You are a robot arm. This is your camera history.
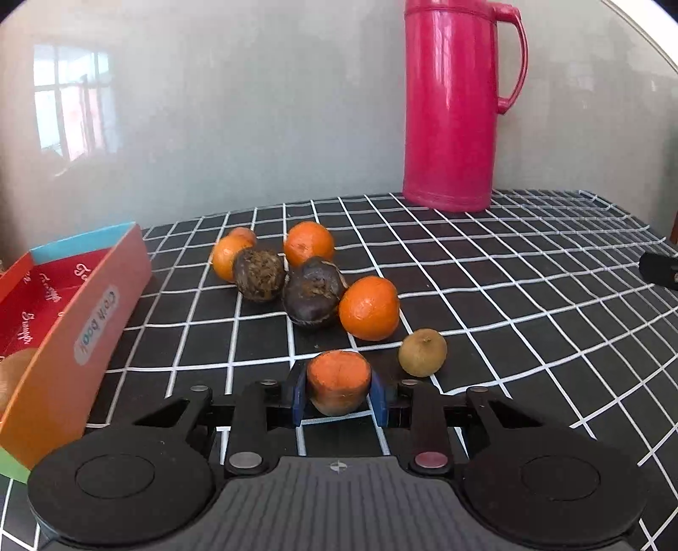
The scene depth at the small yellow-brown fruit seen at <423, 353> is 0.16 meters.
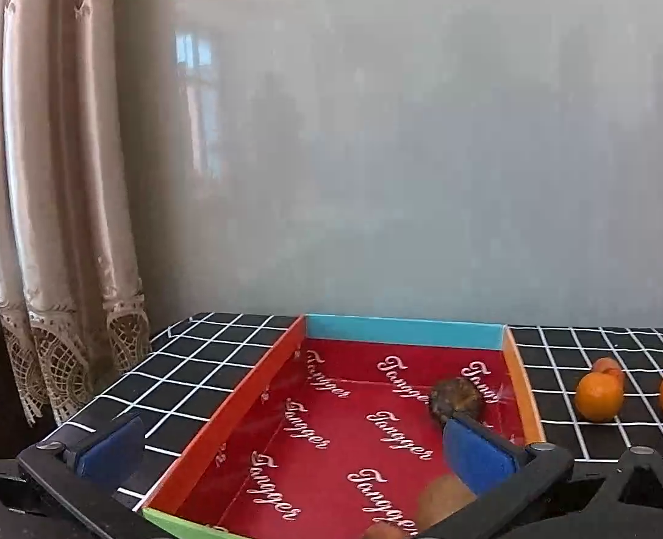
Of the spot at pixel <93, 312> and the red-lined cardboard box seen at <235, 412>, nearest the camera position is the red-lined cardboard box seen at <235, 412>.
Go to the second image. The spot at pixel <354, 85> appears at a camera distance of 0.51 meters.
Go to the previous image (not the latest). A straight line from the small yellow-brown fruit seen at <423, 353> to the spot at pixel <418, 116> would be 0.33 meters long.
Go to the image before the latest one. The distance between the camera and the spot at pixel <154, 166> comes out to 0.39 meters.
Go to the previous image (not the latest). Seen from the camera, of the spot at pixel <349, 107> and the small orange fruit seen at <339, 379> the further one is the spot at pixel <349, 107>.
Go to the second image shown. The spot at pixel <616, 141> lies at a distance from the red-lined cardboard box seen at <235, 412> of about 0.50 meters.
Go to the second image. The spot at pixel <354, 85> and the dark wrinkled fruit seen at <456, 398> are 0.37 meters apart.
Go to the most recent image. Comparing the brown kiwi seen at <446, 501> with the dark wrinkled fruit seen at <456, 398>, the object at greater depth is the dark wrinkled fruit.
